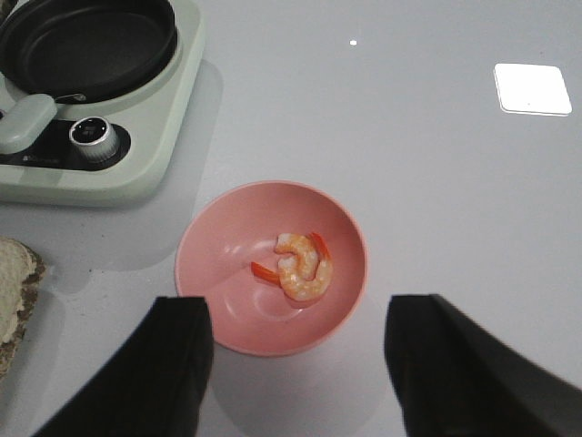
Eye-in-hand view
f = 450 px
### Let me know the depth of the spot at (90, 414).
Approximately 73 millimeters.

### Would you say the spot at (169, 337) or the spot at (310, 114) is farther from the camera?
the spot at (310, 114)

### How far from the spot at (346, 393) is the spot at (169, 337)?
It comes to 256 millimeters.

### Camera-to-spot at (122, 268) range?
Close to 376 millimeters.

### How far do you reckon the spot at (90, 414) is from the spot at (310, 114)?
It comes to 420 millimeters.

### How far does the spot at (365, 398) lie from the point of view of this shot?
Roughly 317 millimeters.

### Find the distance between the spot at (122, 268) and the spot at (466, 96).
I'd say 381 millimeters.

